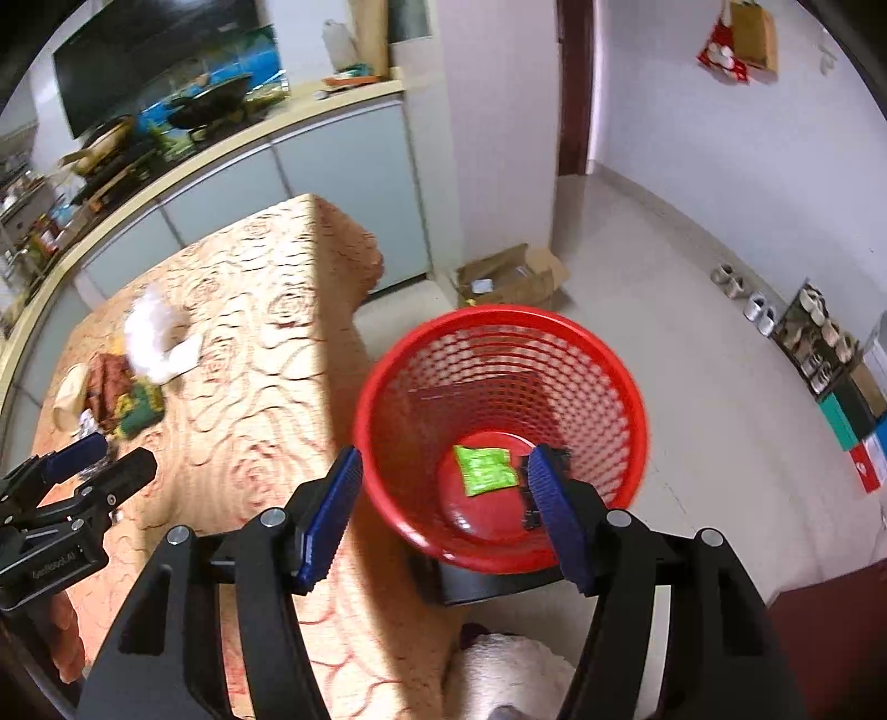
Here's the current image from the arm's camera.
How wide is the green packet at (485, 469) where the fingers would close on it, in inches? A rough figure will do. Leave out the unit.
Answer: 2
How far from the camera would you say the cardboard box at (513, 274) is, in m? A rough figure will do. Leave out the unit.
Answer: 0.96
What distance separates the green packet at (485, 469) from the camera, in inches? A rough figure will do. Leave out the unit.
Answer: 14
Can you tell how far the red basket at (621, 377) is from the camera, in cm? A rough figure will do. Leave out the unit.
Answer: 23
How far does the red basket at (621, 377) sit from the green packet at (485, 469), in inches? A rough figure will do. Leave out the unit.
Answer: 7
